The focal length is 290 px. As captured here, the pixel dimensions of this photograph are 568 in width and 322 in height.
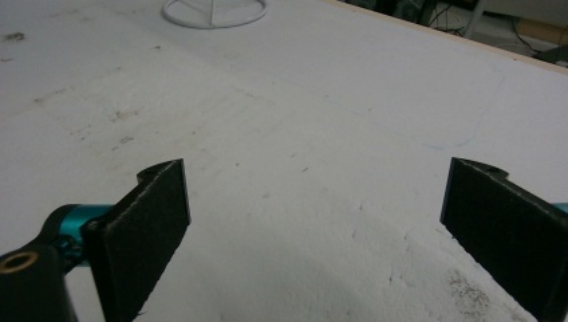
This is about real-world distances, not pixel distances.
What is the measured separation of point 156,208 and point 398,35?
13.75 inches

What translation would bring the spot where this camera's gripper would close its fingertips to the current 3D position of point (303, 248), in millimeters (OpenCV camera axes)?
(1, 35, 34)

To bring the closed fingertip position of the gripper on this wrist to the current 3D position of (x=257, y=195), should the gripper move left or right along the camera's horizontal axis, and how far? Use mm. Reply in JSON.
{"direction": "left", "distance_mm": 23}

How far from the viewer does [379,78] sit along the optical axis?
0.266 m

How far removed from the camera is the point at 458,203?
0.307ft

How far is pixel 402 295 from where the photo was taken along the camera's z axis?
131 millimetres

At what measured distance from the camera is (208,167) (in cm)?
18.3

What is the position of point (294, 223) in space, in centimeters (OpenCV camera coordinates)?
(0.6, 3.3, 15.6)

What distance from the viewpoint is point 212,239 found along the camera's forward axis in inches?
5.86

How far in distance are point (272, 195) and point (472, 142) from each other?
15.0 cm

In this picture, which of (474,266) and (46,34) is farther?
(46,34)

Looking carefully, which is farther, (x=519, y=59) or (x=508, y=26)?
(x=508, y=26)

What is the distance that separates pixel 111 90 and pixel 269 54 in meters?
0.149

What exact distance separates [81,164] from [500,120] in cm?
30.5

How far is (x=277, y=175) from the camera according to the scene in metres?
0.181

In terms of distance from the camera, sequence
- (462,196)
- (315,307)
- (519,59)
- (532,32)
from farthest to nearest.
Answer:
(532,32)
(519,59)
(315,307)
(462,196)

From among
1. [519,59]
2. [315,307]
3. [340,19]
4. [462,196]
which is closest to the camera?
[462,196]

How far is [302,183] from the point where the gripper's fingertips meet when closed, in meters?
0.065

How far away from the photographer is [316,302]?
128 mm

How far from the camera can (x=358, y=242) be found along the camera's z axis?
15.0 centimetres

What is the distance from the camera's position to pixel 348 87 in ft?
0.833

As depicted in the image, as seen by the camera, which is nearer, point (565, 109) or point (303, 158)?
point (303, 158)

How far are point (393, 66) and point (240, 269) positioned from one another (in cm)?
24.1

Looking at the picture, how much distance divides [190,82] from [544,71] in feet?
1.114

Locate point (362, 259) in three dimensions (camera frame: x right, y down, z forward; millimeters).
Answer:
(39, 48, 143)

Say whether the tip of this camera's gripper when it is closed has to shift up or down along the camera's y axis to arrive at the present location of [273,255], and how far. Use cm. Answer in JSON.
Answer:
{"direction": "down", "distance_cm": 3.8}

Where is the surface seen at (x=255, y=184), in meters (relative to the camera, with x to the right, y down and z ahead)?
(-0.017, 0.014, 0.175)
